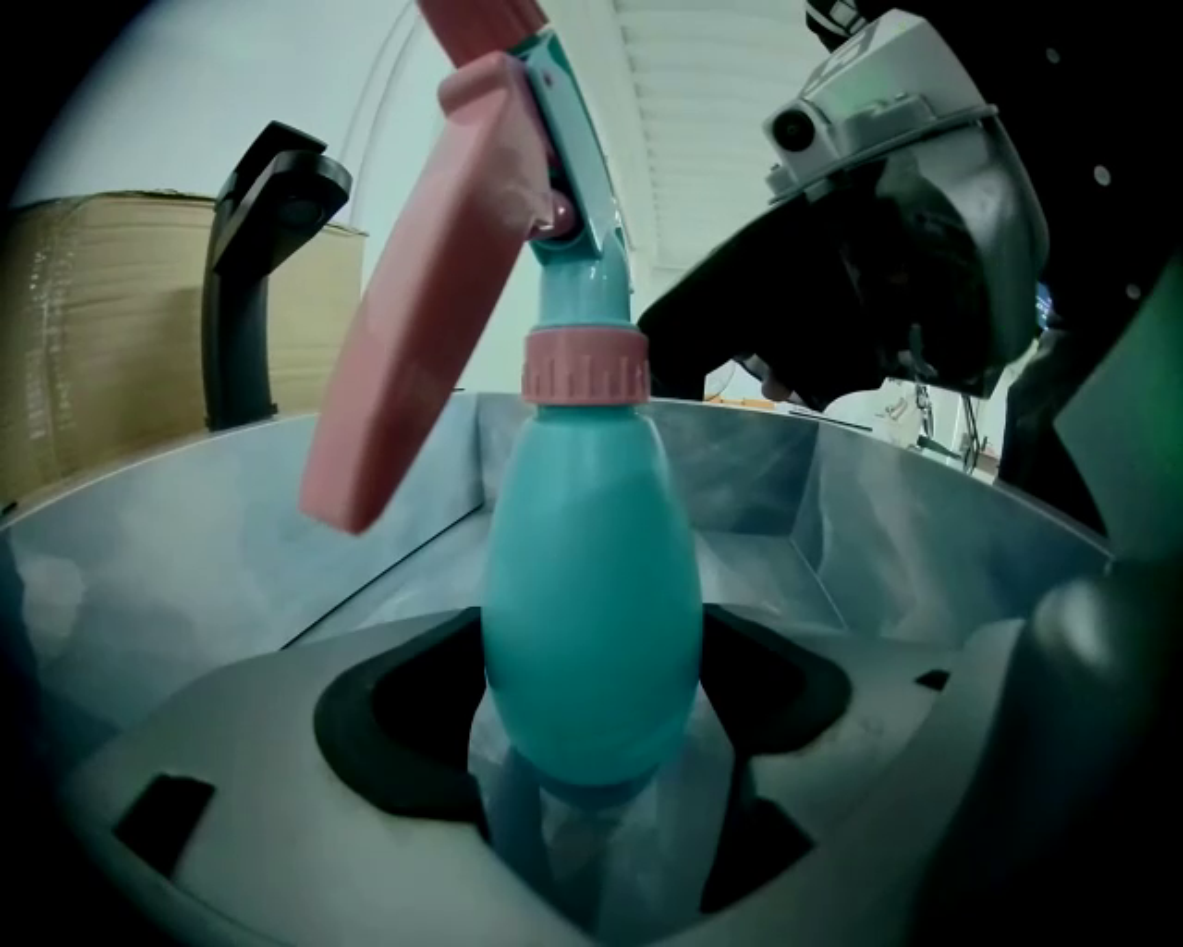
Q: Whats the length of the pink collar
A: 2.8 cm
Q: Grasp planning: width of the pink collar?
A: 1.7 cm
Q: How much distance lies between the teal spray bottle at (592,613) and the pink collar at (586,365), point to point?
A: 5.3 cm
